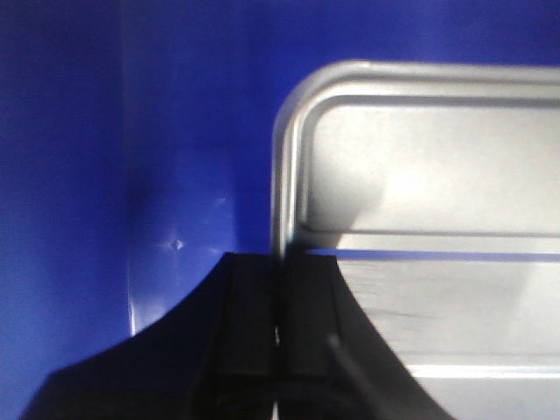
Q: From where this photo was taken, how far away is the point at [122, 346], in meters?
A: The point at [122, 346] appears at a camera distance of 0.071 m.
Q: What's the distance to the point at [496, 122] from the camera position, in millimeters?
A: In camera coordinates, the point at [496, 122] has a depth of 111 mm.
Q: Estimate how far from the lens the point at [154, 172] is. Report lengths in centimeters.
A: Relative to the camera, the point at [154, 172] sits at a depth of 26.3 cm.
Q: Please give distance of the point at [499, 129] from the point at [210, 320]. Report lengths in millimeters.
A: The 3D distance between the point at [499, 129] and the point at [210, 320] comes to 86 mm.
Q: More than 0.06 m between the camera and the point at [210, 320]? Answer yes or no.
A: Yes
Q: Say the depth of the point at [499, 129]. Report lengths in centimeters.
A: The point at [499, 129] sits 11.2 cm from the camera.
